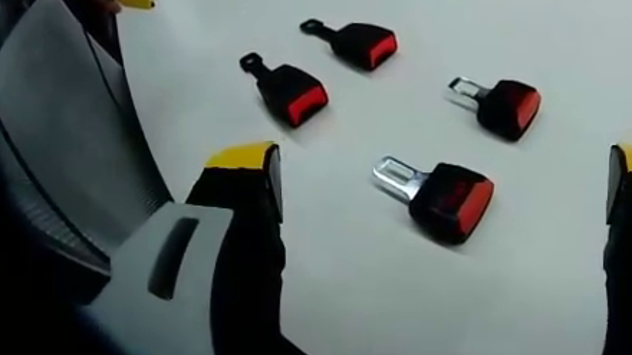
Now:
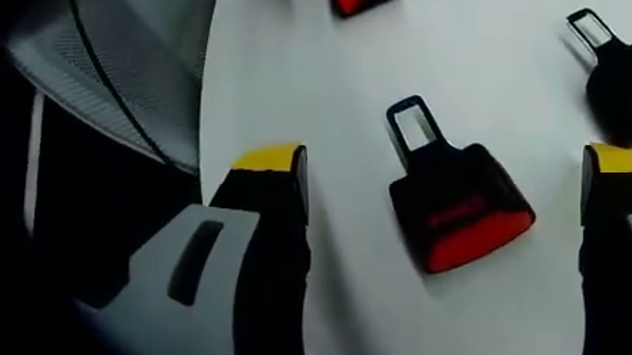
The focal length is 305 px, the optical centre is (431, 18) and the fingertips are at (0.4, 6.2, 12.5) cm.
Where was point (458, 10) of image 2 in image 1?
[374, 102]
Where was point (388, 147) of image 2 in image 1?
[380, 195]
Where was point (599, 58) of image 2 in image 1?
[478, 101]
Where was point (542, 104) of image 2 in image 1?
[455, 137]
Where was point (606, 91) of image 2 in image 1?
[491, 115]
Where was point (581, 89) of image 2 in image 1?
[473, 122]
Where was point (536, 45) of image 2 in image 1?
[433, 108]
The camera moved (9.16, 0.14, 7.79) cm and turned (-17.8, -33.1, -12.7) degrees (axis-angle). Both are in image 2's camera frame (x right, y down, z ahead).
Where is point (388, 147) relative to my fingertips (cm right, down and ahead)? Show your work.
Match in image 1: (380, 195)
Lens distortion: too large to triangulate
Depth ~ 15.1 cm
Right of the camera ~ -2.3 cm
Down from the camera ~ 6.9 cm
From the fingertips = (right, down, depth) - fingertips = (-2.3, 6.9, 15.1) - (0.4, 6.2, 12.5) = (-2.7, 0.7, 2.6) cm
Between the fingers? no
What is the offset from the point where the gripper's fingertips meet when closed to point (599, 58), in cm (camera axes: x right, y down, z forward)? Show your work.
Match in image 1: (478, 101)
Lens distortion: too large to triangulate
Depth ~ 14.4 cm
Right of the camera ~ 9.0 cm
Down from the camera ~ 2.1 cm
From the fingertips = (right, down, depth) - fingertips = (9.0, 2.1, 14.4) - (0.4, 6.2, 12.5) = (8.6, -4.1, 1.9) cm
Between the fingers? no
